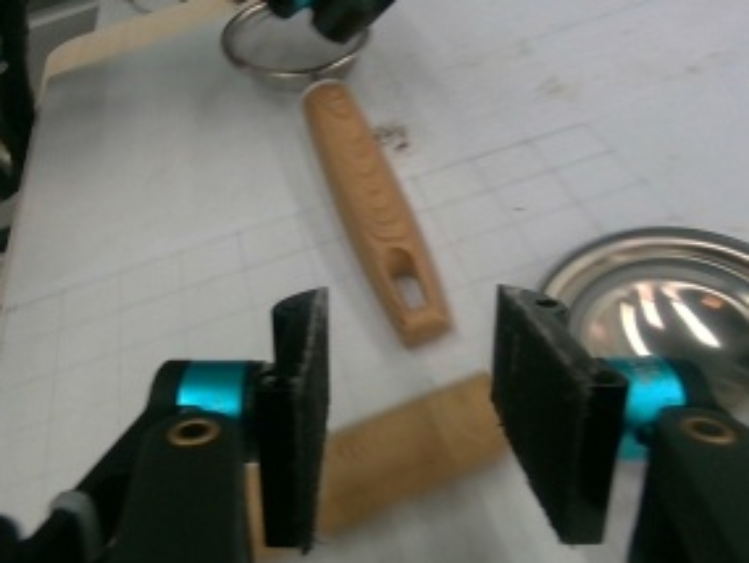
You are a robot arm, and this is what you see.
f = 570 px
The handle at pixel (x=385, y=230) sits 18.0 centimeters from the camera.
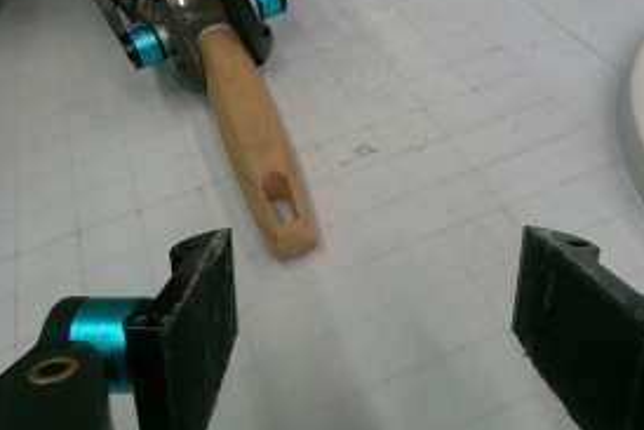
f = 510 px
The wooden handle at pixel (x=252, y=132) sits 18.4 centimeters from the camera.
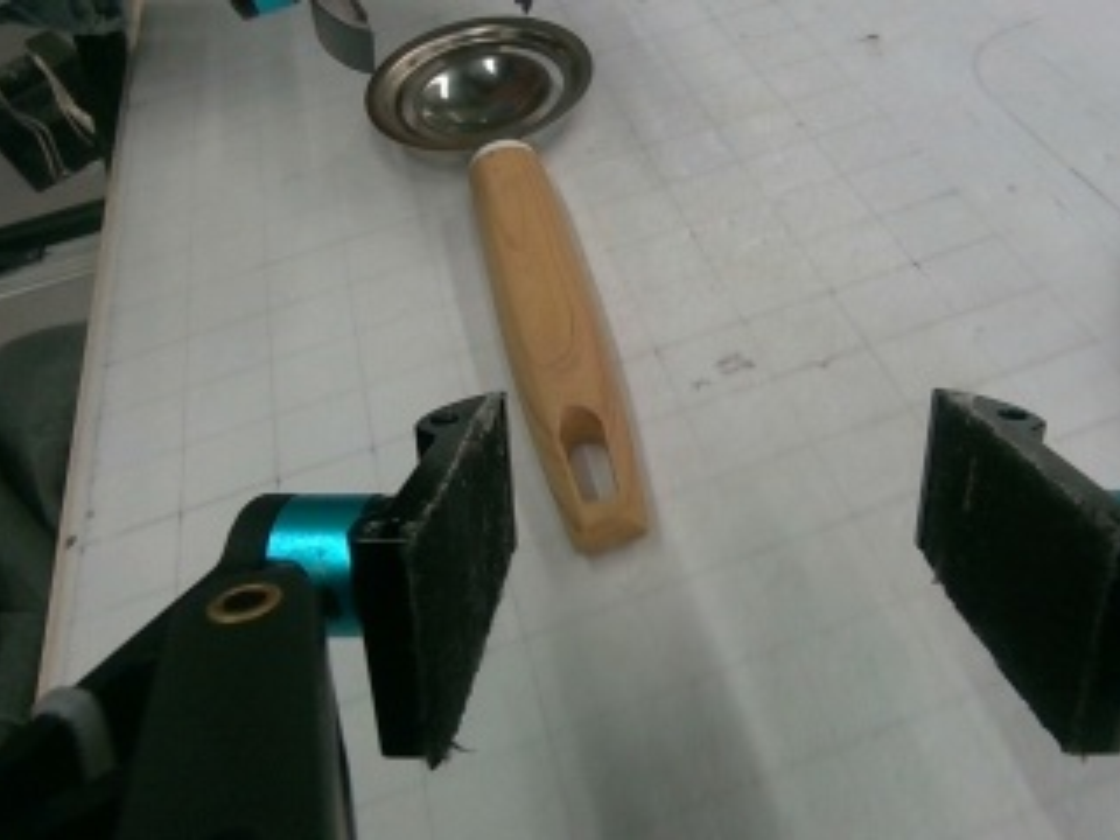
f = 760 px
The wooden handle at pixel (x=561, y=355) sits 16.9 centimeters from the camera.
